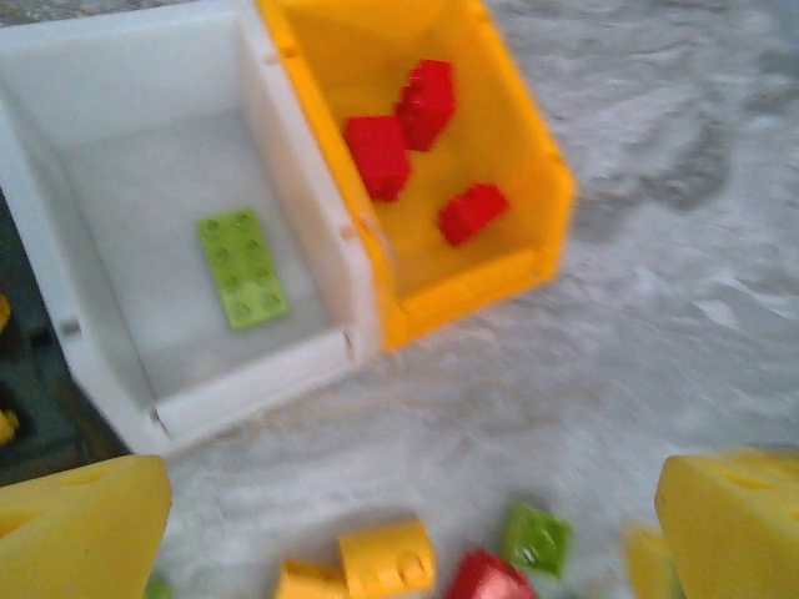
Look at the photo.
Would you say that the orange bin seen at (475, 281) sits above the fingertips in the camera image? Yes.
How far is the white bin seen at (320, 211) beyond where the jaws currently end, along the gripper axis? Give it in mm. Roughly 148 mm.
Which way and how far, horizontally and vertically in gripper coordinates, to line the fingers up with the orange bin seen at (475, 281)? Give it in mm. The gripper should go 34 mm to the right and 34 mm down.
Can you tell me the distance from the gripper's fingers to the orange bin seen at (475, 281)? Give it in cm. It measures 18.4 cm.
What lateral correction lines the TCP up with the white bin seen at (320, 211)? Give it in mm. About 42 mm to the left.
